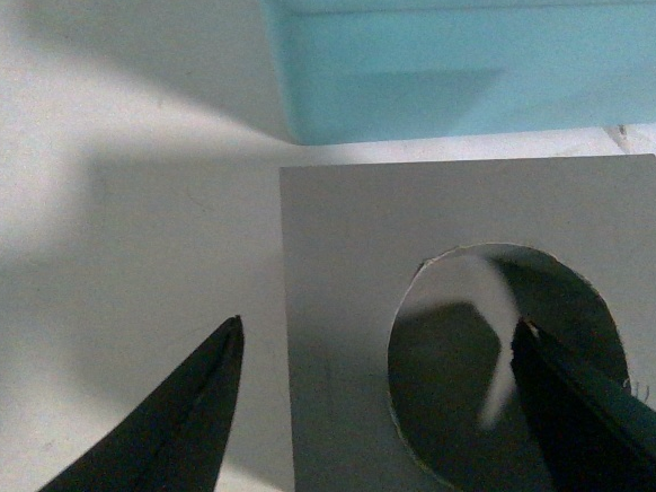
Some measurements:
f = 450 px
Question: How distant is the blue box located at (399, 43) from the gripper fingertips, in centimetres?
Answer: Approx. 7.1 centimeters

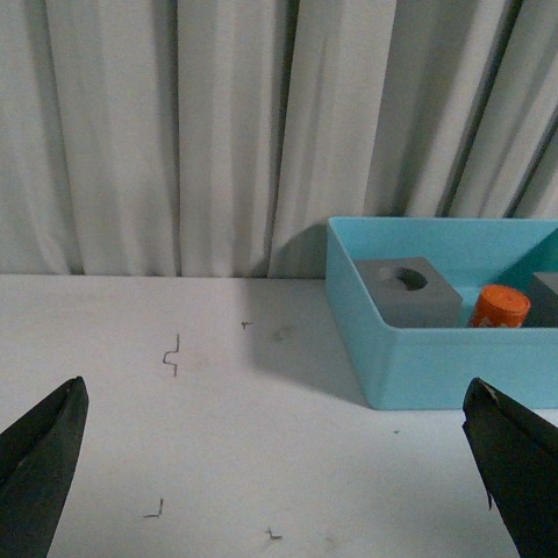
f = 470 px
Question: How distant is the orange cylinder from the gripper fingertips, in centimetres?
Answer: Approx. 43.9 centimeters

